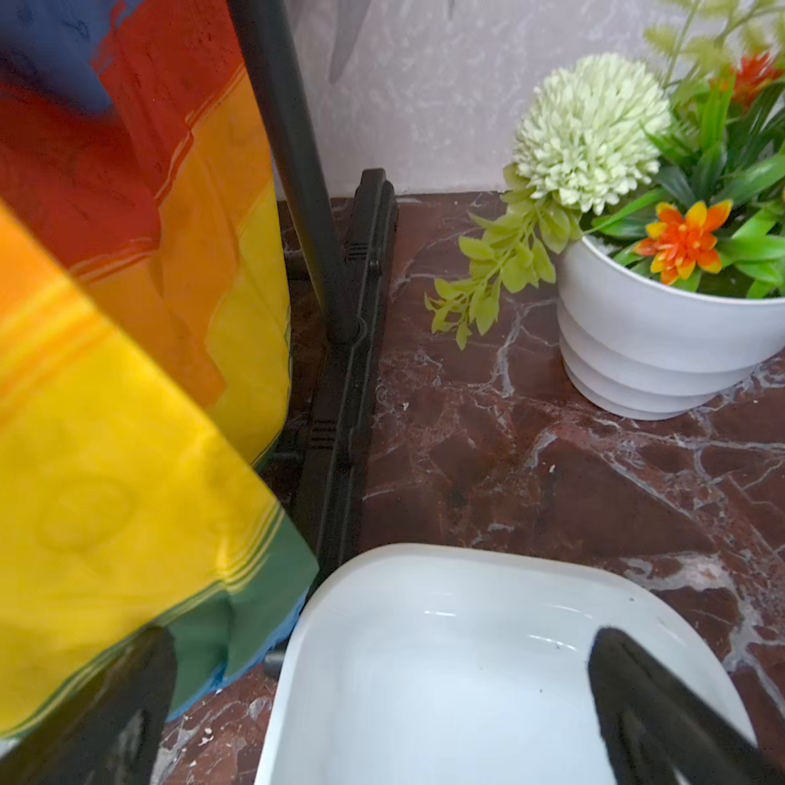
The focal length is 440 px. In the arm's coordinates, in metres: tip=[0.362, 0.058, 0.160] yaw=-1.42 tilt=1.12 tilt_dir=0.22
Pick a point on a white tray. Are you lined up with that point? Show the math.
White tray: at (434, 685)
Going straight down, the gripper lands at: (426, 705)
Error right in the image ≈ 0.004 m
Error up in the image ≈ 0.007 m
Image right, in the arm's axes = (cos(yaw), sin(yaw)) = (cos(-1.42), sin(-1.42)) = (0.150, -0.989)
Image up, in the arm's axes = (-sin(yaw), cos(yaw)) = (0.989, 0.150)
Move = error right × image right + error up × image up = 0.004 × (0.150, -0.989) + 0.007 × (0.989, 0.150) = (0.008, -0.003) m
New position = tip + move = (0.362, 0.058) + (0.008, -0.003) = (0.370, 0.055) m
Length of the move = √(0.008² + (-0.003)²) = 0.009 m
Lined up (within 0.02 m)? 0.009 < 0.02, so yes
